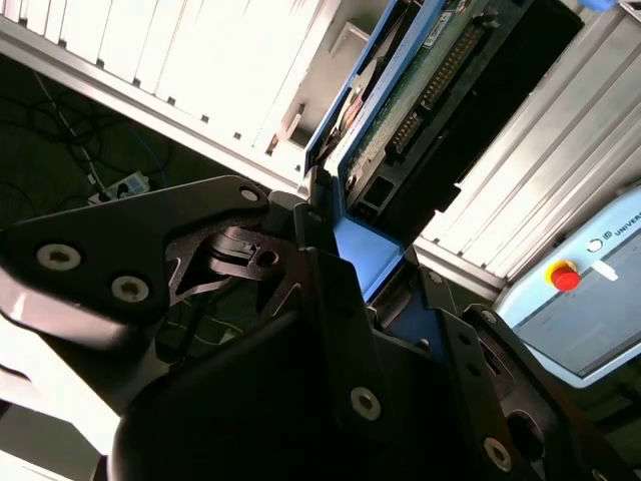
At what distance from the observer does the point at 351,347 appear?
0.250ft

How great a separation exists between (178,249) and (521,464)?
81 mm

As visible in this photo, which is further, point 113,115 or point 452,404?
point 113,115

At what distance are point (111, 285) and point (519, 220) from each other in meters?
0.52

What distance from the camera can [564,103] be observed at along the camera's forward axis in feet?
1.40

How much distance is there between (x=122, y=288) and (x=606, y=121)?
0.53 metres

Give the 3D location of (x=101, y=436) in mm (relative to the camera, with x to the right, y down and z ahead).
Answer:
(-37, 33, 66)

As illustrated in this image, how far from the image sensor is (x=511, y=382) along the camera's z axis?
0.11 meters

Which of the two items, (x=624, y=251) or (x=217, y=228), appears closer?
(x=217, y=228)

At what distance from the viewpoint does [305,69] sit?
41.5cm

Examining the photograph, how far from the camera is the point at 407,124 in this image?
4.76 inches

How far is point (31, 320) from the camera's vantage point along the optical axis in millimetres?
64

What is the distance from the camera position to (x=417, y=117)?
0.12m

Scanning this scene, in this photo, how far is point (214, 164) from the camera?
136.5 cm

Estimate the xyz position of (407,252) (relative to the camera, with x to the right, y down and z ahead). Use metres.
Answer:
(0.030, 0.005, 0.136)

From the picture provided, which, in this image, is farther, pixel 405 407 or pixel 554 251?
pixel 554 251

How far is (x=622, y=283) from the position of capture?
0.50m

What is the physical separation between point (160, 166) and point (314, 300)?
1.42 m

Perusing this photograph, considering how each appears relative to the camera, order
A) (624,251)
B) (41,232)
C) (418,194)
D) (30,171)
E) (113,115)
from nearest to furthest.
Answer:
(41,232) < (418,194) < (624,251) < (113,115) < (30,171)

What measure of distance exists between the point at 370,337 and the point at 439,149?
66 mm

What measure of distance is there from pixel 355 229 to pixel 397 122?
3.6cm

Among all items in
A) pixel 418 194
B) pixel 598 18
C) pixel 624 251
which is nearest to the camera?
pixel 418 194

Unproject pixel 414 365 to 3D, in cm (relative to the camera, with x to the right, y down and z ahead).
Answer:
(2.2, 2.9, 9.0)
